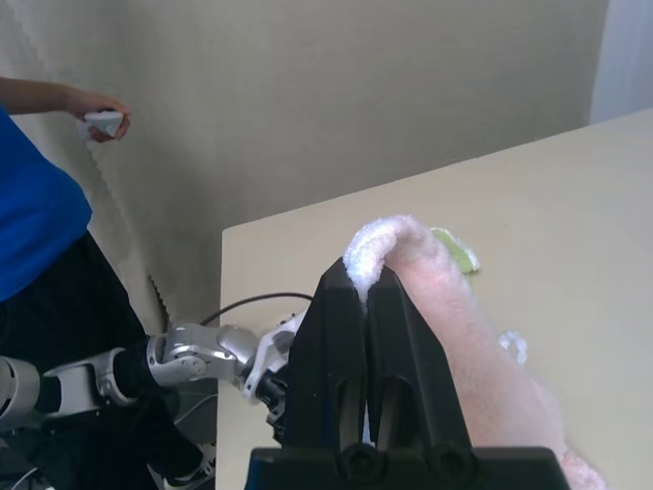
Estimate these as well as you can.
Operator: Please tell me the depth of the point at (647,287) as seen from the camera.
Robot: approx. 18.9 in
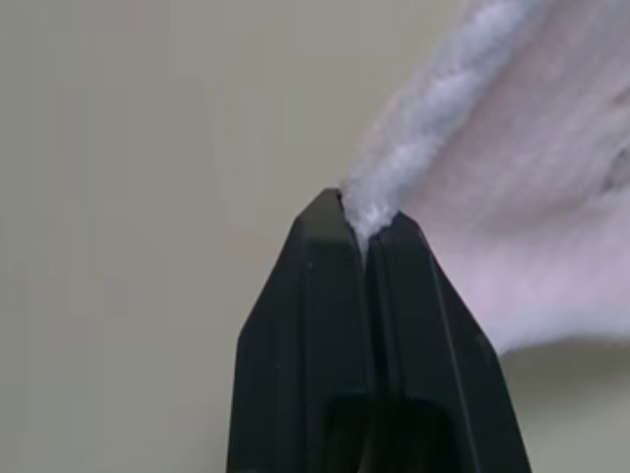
Operator: Please tell me the depth of the white edging at (365,206) as seen from the camera.
Robot: approx. 4.5 in
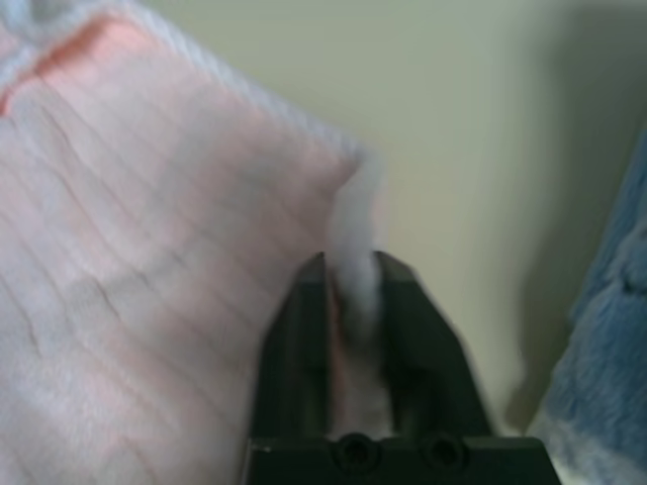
Operator: Please tell me the depth of the white edging at (355,217) as seen from the camera.
Robot: approx. 5.2 in
